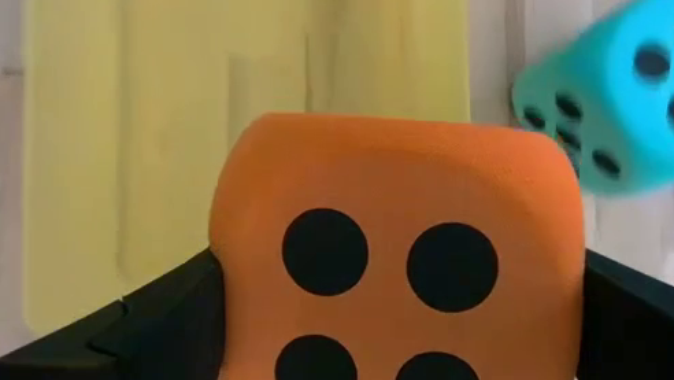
Horizontal direction for moving the orange-red die located at (397, 246) to the teal die located at (648, 96)? (left/right)
right
To come in line with the gripper, should the shallow translucent yellow plastic tray located at (191, 36) be moved right or left in this photo?
right
In which vertical direction, as seen in the image, should the gripper move to get closer to the orange-red die located at (397, 246)?
up
If the robot picked up the orange-red die located at (397, 246) and set it down at the shallow translucent yellow plastic tray located at (191, 36), would the object move farther from the camera or closer to the camera?
farther
